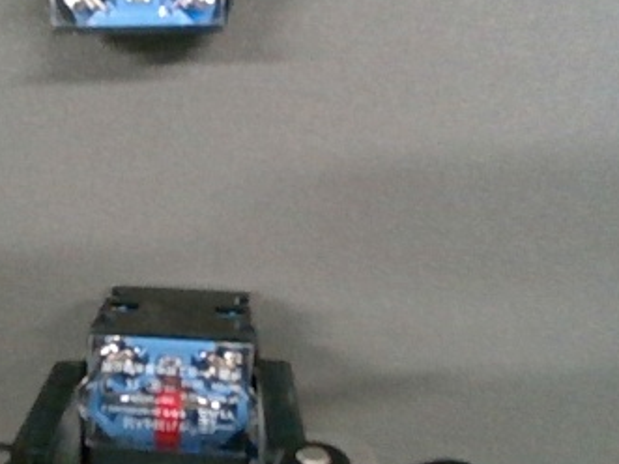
- Find the depth of the spot at pixel [470, 423]. Answer in cm. Format: JSON
- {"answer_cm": 18.8}
- If you measured straight from the spot at pixel [279, 165] to the spot at pixel [406, 96] with a ruler, what would you get, in cm? Format: JSON
- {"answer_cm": 3.3}
- From where this photo was taken, how far away is the spot at pixel [279, 165], in cm? Format: JSON
- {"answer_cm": 16.7}
